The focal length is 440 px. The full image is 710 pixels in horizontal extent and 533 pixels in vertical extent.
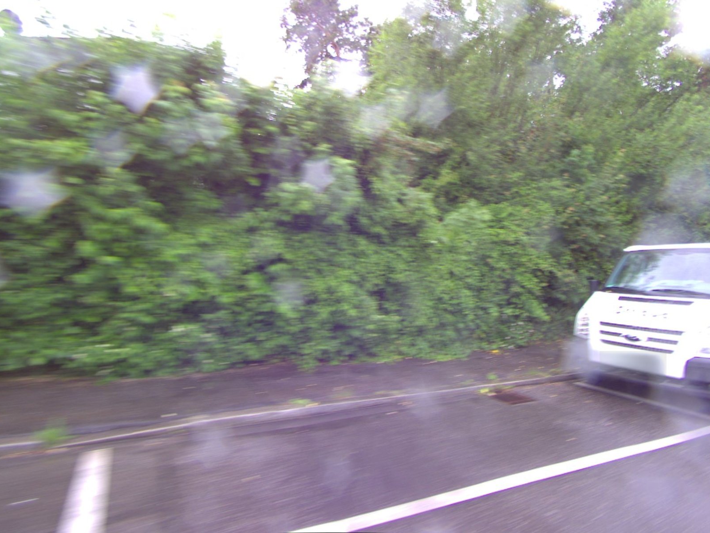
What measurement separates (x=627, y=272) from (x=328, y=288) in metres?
3.82

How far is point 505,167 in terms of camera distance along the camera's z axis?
31.7ft

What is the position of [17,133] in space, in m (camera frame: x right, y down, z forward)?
(-3.84, -1.45, 4.82)

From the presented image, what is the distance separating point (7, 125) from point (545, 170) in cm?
904

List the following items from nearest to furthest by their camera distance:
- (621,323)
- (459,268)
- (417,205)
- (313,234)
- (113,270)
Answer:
1. (113,270)
2. (621,323)
3. (313,234)
4. (417,205)
5. (459,268)

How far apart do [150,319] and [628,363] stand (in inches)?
225

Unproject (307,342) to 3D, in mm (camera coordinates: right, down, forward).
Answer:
(-695, 1049, 6272)

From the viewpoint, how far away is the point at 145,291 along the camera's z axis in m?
5.21

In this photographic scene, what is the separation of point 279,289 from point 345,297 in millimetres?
979

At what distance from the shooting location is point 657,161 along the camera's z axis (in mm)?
9176

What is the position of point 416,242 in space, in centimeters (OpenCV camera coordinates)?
(105, -39, 759)

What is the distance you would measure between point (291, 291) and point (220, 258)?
115cm

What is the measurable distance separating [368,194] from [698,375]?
4.75 m

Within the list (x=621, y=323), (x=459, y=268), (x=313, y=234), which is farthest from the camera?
(x=459, y=268)

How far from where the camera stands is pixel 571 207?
8.41 meters

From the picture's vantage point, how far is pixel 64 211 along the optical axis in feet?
16.1

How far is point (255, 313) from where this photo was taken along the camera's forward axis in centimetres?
601

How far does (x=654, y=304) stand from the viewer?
534 centimetres

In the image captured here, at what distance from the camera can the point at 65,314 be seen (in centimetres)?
504

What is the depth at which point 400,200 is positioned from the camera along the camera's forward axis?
762 centimetres

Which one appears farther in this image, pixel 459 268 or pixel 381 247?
pixel 459 268

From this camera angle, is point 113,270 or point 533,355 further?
point 533,355

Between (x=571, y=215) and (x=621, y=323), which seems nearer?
(x=621, y=323)
